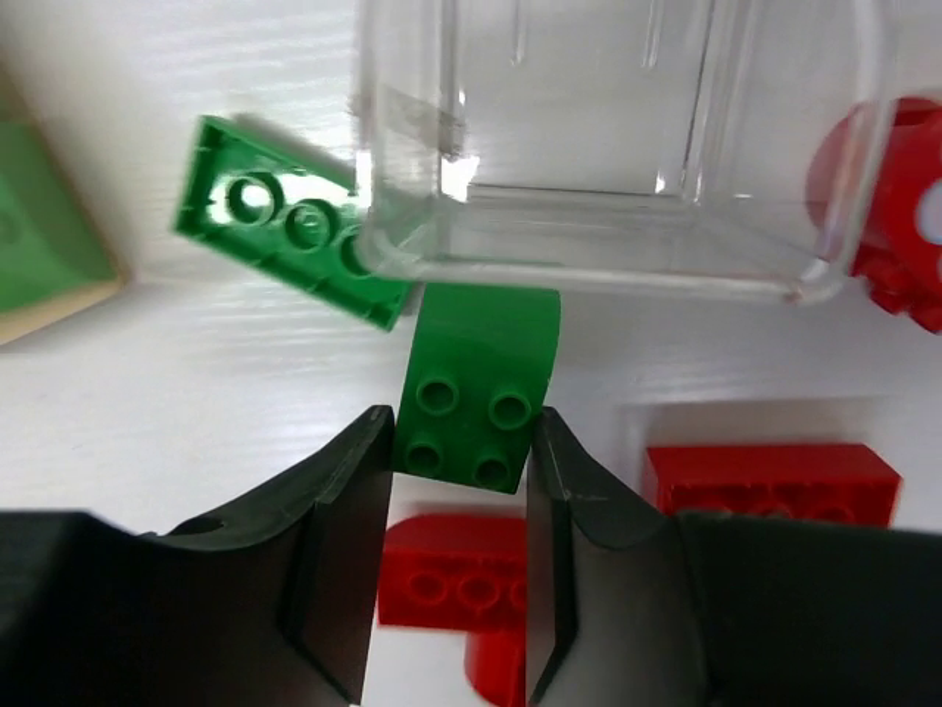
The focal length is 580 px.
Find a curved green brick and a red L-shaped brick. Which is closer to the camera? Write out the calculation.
Curved green brick: at (476, 386), depth ≈ 12.7 cm
Red L-shaped brick: at (449, 588), depth ≈ 17.7 cm
Comparison: 12.7 < 17.7
Closer: curved green brick
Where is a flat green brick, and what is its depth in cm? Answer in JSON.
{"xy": [273, 214], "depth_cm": 15.1}
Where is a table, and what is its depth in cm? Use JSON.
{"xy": [221, 385], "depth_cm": 18.1}
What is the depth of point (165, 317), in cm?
17.4
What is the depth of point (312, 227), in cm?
15.3
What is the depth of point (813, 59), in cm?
13.9
